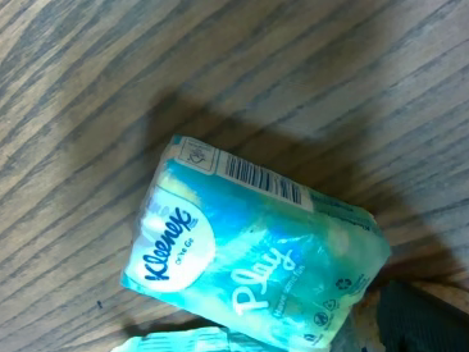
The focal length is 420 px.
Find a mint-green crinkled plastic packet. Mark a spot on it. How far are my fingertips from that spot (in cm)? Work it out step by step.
Where the fingertips would meet: pixel (180, 299), depth ≈ 9.5 cm
Mint-green crinkled plastic packet: pixel (256, 252), depth ≈ 12.7 cm
Forward = object depth - fingertip depth = 12.7 - 9.5 = 3.2 cm
Right of the fingertips ≈ 2.3 cm
Down from the fingertips ≈ -0.2 cm
Total distance = √(forward² + right² + down²) = √(3.2² + 2.3² + (-0.2)²) = 3.9 cm
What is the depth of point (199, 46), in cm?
13.3
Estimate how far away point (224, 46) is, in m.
0.132
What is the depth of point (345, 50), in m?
0.127
